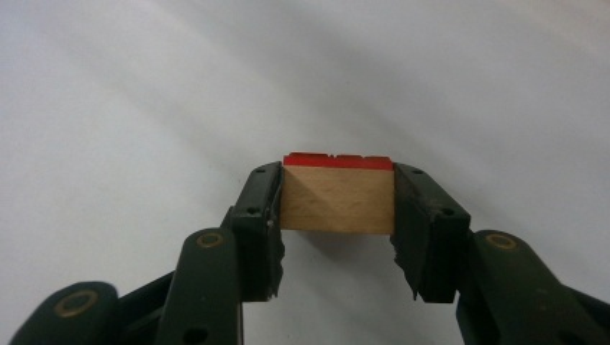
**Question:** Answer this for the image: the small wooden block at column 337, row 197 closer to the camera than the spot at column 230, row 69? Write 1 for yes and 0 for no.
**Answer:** 1

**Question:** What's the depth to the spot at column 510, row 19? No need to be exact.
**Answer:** 5 inches

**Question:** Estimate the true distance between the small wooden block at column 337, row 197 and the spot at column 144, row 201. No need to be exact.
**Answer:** 3 inches

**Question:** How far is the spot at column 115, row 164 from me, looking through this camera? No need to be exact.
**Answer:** 5 inches

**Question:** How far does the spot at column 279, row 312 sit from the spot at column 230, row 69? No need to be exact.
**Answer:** 4 inches

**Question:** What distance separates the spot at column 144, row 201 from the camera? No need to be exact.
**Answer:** 5 inches

